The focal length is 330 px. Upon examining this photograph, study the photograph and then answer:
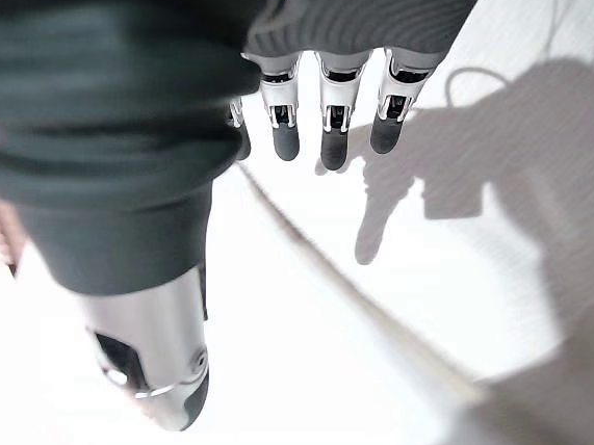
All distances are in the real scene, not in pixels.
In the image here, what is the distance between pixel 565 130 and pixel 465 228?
112 millimetres

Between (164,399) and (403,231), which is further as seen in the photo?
(403,231)

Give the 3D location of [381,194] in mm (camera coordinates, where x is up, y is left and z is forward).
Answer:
(26, -81, 321)

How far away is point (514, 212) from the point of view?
0.980ft

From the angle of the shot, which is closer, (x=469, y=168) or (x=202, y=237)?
(x=202, y=237)

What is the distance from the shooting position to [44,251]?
0.055m

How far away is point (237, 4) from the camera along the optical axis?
0.053 meters

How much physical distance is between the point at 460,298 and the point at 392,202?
0.111m

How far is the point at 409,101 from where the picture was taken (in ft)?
0.481

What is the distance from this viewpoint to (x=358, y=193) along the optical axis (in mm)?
326

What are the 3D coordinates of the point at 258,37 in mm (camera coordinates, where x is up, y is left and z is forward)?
(43, 9, 80)

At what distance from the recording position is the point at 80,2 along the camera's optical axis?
4.0 cm

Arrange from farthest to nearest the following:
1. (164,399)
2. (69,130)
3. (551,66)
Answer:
(551,66) → (164,399) → (69,130)

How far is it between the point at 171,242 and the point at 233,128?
25 millimetres

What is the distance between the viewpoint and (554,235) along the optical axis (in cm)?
29.3

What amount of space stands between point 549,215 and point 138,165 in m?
0.345

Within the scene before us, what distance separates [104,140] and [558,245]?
14.02 inches

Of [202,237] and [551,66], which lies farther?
[551,66]

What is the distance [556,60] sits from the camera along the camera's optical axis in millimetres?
287

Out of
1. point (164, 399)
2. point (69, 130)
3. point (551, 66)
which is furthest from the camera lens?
point (551, 66)

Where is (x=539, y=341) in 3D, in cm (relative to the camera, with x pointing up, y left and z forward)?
(-10.8, -21.9, 29.5)

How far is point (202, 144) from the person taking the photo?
0.185ft

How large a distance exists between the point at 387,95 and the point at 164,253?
0.396 ft
